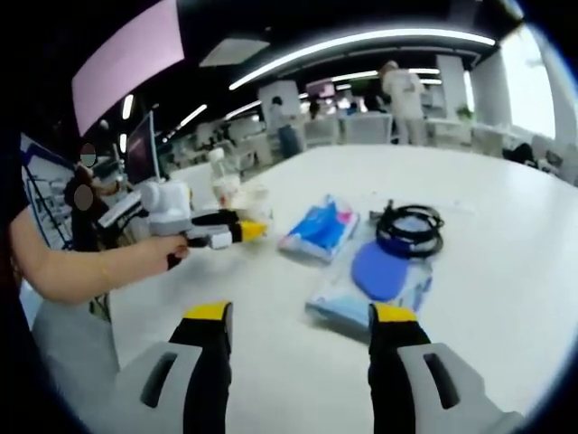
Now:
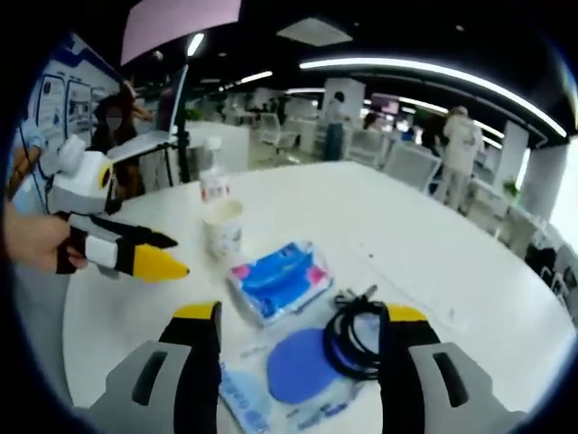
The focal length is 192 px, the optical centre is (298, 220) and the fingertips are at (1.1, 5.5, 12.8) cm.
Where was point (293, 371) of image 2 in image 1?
[377, 272]
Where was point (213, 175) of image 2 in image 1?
[226, 180]
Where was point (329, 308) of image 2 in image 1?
[369, 228]
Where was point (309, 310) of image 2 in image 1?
[357, 234]
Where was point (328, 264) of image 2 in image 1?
[349, 204]
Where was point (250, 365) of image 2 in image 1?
[343, 286]
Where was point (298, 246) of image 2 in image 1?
[319, 206]
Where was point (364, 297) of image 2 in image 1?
[389, 208]
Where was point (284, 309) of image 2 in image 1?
[336, 245]
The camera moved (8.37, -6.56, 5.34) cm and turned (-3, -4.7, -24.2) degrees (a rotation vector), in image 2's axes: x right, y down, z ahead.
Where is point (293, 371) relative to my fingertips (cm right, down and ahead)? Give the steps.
In image 1: (377, 272)
Lens distortion: too large to triangulate
Estimated depth: about 15.2 cm
Right of the camera: about -0.4 cm
Down from the camera: about 15.5 cm
Offset = (right, down, depth) - fingertips = (-0.4, 15.5, 15.2) - (1.1, 5.5, 12.8) = (-1.5, 10.0, 2.4) cm
Is that point where the fingertips would close? no
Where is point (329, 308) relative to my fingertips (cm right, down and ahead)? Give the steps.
In image 1: (369, 228)
Lens distortion: too large to triangulate
Estimated depth: about 22.1 cm
Right of the camera: about 3.9 cm
Down from the camera: about 11.1 cm
Offset = (right, down, depth) - fingertips = (3.9, 11.1, 22.1) - (1.1, 5.5, 12.8) = (2.8, 5.6, 9.3) cm
Is that point where the fingertips would close? no
